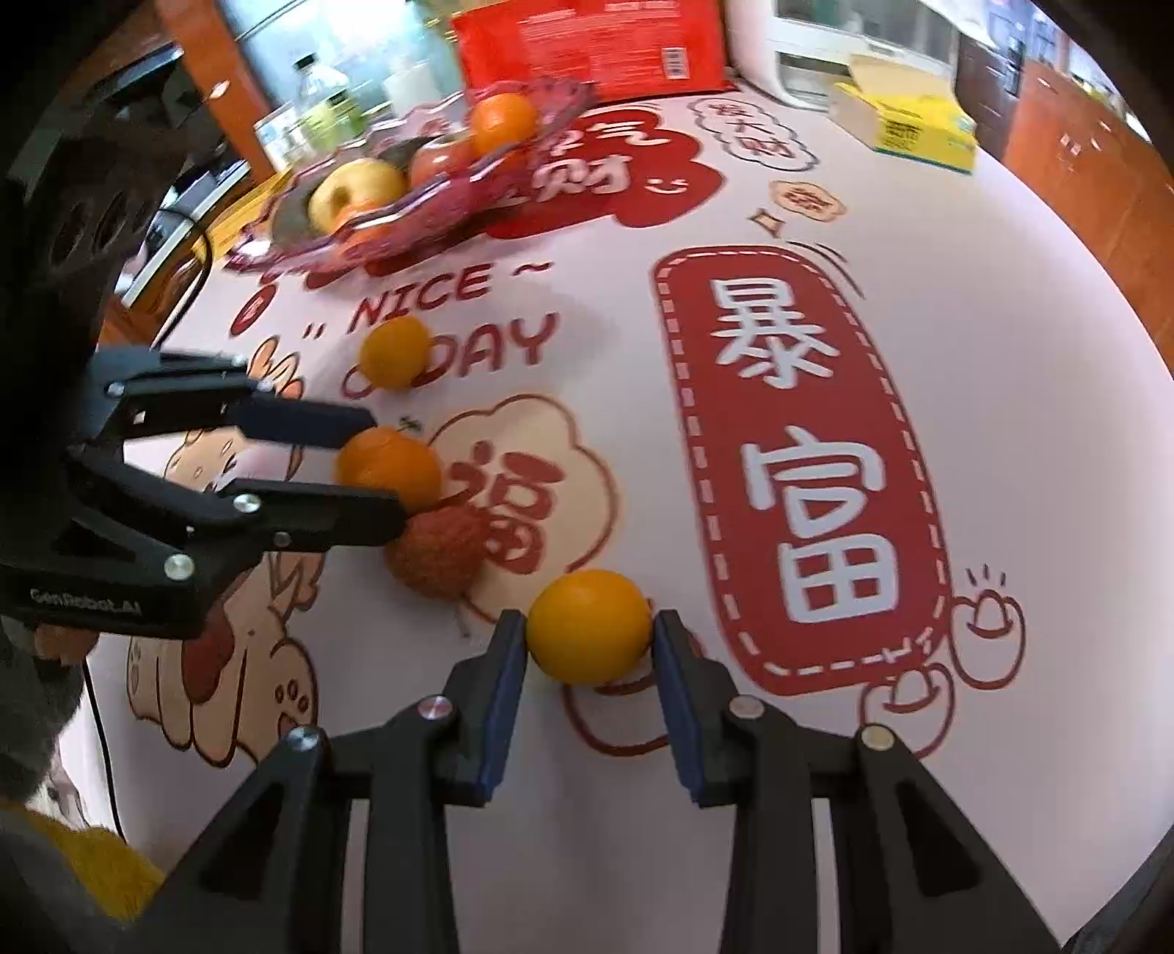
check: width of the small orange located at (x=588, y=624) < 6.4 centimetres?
Yep

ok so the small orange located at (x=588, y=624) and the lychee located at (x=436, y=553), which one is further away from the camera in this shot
The lychee

